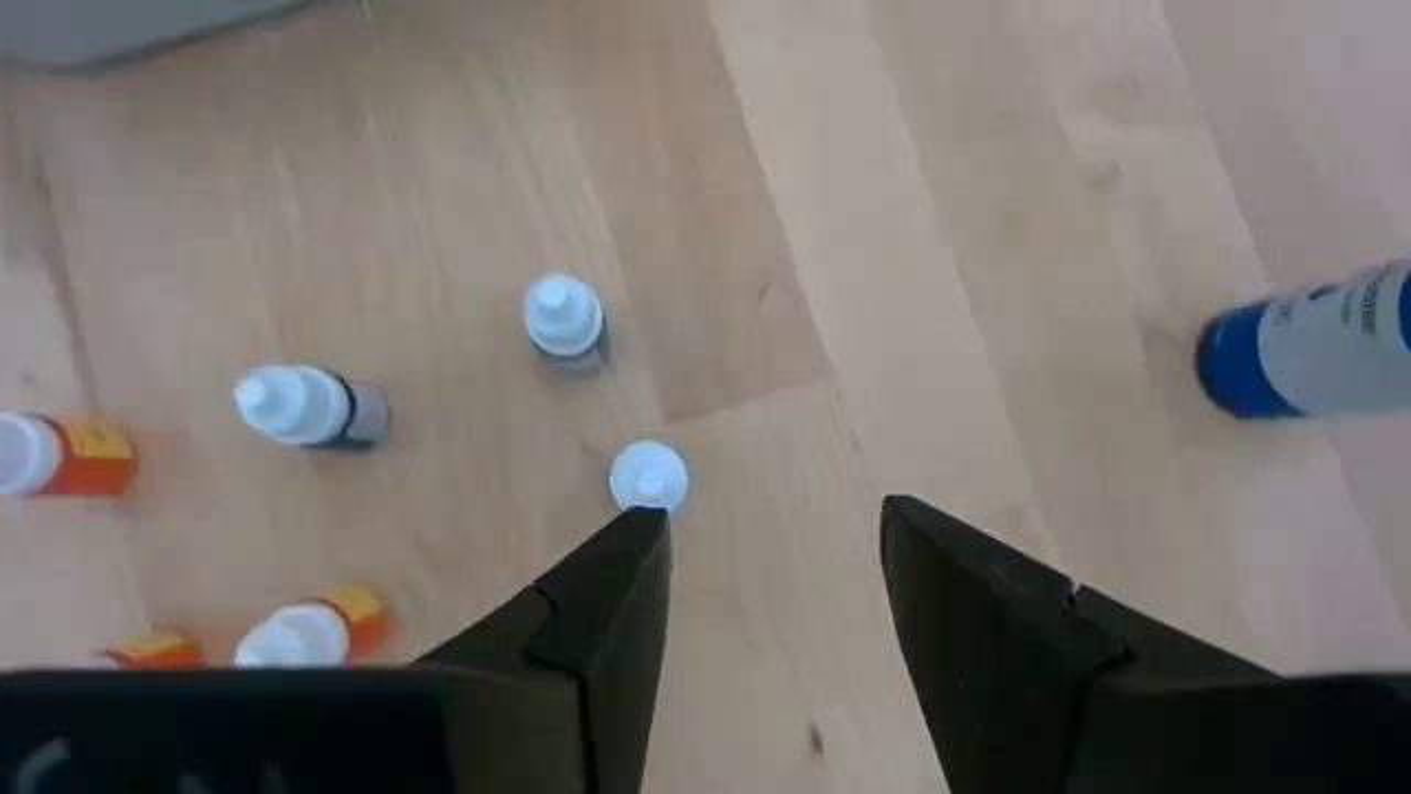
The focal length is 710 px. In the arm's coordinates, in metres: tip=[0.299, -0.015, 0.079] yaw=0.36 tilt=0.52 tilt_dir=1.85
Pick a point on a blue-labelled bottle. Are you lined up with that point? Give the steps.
Blue-labelled bottle: at (1306, 342)
Going straight down, the gripper lands at: (734, 517)
Gap right in the image ≈ 0.139 m
Gap up in the image ≈ 0.043 m
Image right, in the arm's axes = (cos(yaw), sin(yaw)) = (cos(0.36), sin(0.36)) = (0.936, 0.352)
Image up, in the arm's axes = (-sin(yaw), cos(yaw)) = (-0.352, 0.936)
Move = gap right · image right + gap up · image up = 0.139 · (0.936, 0.352) + 0.043 · (-0.352, 0.936) = (0.115, 0.089) m
Target = tip + move = (0.299, -0.015) + (0.115, 0.089) = (0.414, 0.074) m
Distance to move = √(0.115² + 0.089²) = 0.145 m
Lined up (within 0.02 m)? 0.145 ≥ 0.02, so no
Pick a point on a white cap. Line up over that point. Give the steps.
White cap: at (651, 477)
Going straight down, the gripper lands at: (734, 517)
Gap right in the image ≈ -0.021 m
Gap up in the image ≈ 0.009 m
Image right, in the arm's axes = (cos(yaw), sin(yaw)) = (cos(0.36), sin(0.36)) = (0.936, 0.352)
Image up, in the arm's axes = (-sin(yaw), cos(yaw)) = (-0.352, 0.936)
Move = gap right · image right + gap up · image up = -0.021 · (0.936, 0.352) + 0.009 · (-0.352, 0.936) = (-0.023, 0.001) m
Target = tip + move = (0.299, -0.015) + (-0.023, 0.001) = (0.276, -0.014) m
Distance to move = √((-0.023)² + 0.001²) = 0.023 m
Lined up before the move (within 0.02 m)? 0.023 ≥ 0.02, so no
